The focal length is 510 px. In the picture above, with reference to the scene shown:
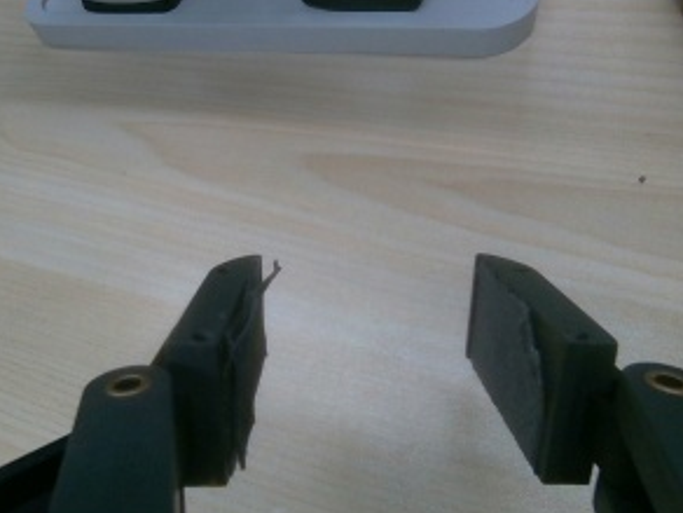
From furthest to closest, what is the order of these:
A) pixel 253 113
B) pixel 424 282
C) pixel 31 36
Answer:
pixel 31 36 > pixel 253 113 > pixel 424 282

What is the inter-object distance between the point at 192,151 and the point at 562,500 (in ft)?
0.54

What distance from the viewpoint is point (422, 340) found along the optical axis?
0.475 ft

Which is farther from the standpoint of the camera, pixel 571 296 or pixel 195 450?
pixel 571 296

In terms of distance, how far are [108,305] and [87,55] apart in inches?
5.44

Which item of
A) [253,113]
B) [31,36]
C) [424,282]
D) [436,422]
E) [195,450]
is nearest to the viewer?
[195,450]

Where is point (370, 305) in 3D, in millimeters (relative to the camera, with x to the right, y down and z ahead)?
(9, 15, 152)

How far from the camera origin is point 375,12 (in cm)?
19.9

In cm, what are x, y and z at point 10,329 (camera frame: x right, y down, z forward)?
(-11.2, 2.5, 16.7)

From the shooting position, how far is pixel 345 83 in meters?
0.20

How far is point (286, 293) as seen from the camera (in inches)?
6.23

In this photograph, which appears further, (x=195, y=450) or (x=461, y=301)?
(x=461, y=301)

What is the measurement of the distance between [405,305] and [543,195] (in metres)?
0.06

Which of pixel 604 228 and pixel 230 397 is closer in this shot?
pixel 230 397

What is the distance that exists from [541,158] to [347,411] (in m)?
0.10

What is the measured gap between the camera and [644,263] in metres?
0.15

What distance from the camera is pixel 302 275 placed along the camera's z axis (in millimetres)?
161

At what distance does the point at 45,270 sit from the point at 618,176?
195 millimetres

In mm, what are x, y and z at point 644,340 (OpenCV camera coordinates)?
(80, 22, 136)

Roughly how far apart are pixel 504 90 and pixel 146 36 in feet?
0.51

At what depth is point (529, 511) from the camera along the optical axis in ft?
0.40

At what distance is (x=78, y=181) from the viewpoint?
0.643ft

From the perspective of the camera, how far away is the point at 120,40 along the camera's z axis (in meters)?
0.23
